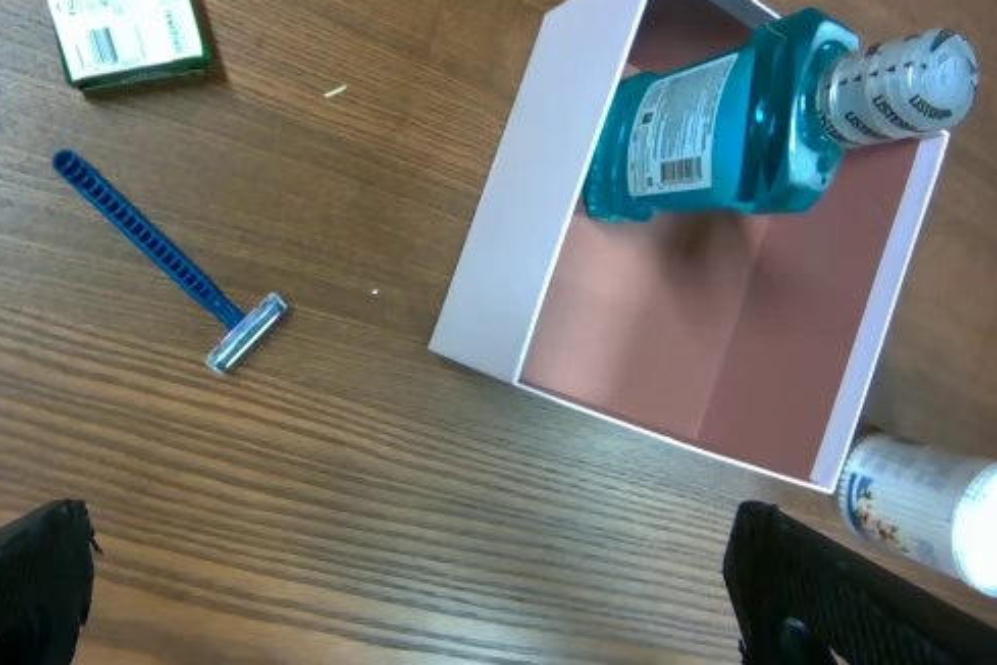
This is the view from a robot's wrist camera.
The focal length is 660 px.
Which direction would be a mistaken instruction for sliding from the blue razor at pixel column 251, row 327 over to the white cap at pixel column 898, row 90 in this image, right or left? Left.
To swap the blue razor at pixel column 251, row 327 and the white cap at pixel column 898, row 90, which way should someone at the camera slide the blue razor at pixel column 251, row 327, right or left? Right.
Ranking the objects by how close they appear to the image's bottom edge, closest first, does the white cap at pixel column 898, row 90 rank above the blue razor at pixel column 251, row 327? No.
